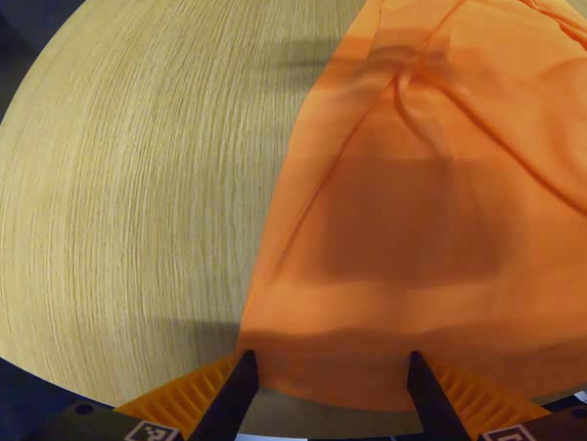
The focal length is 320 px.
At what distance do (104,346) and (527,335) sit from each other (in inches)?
9.97

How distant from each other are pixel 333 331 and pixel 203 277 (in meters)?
0.07

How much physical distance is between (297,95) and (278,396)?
7.52 inches

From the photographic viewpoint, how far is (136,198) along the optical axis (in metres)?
0.17

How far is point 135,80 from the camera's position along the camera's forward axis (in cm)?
19.9

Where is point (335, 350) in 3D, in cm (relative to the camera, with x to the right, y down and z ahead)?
(1.8, 7.0, 13.6)

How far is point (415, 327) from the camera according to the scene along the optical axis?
5.24 inches

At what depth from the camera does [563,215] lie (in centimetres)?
13.3

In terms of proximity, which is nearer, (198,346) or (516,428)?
(516,428)

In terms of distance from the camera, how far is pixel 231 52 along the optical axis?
0.19 meters

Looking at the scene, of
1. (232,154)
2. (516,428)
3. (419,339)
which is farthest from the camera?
(232,154)

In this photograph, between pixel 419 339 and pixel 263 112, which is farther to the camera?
pixel 263 112

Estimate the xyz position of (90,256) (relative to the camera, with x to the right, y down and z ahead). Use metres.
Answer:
(-0.135, 0.024, 0.174)

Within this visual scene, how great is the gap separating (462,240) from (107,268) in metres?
0.20

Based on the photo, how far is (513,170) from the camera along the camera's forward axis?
0.14m

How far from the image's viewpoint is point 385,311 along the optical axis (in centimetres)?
13.7

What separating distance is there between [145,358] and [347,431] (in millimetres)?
126

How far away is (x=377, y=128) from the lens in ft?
0.53

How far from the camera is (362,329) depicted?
0.447 ft

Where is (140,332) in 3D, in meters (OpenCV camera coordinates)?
(-0.093, 0.073, 0.159)

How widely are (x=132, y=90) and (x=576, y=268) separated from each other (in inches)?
12.94

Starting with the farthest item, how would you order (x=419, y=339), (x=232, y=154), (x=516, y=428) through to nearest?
(x=232, y=154), (x=419, y=339), (x=516, y=428)

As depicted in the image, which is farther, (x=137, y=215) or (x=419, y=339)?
(x=137, y=215)
